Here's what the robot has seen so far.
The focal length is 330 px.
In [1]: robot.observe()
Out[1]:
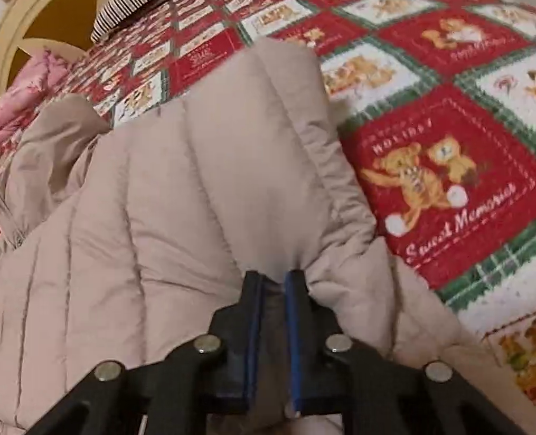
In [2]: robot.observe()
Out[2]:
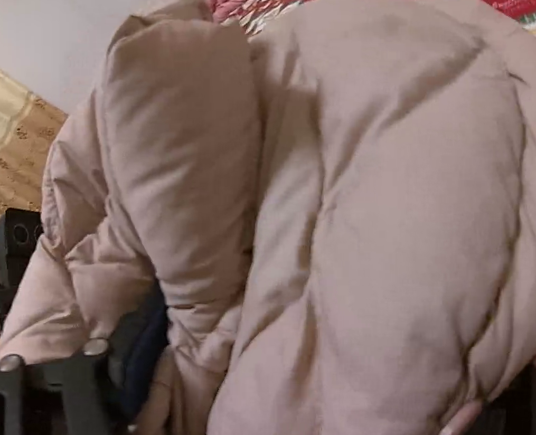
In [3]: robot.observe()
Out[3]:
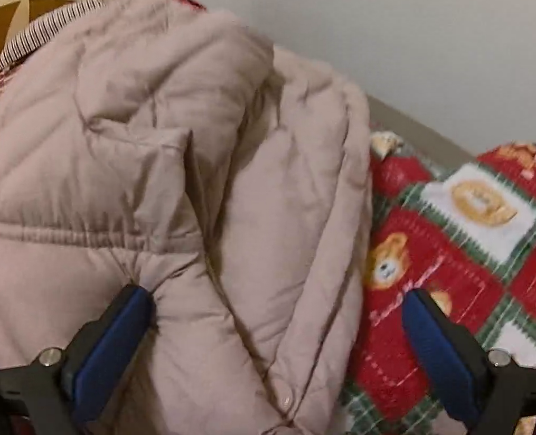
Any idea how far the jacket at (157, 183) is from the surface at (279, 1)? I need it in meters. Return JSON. {"answer_m": 1.80}
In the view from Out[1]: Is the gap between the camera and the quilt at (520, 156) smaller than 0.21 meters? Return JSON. {"answer": true}
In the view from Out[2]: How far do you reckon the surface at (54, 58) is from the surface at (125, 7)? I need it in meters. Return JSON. {"answer_m": 0.66}
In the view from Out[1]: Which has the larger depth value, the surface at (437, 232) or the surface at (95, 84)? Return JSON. {"answer": "surface at (95, 84)"}
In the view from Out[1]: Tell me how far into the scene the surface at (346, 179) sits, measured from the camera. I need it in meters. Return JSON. {"answer_m": 0.12}
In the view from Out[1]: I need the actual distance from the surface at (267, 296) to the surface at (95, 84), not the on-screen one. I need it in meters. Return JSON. {"answer_m": 0.66}
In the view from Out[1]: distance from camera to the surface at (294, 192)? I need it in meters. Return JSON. {"answer_m": 0.12}
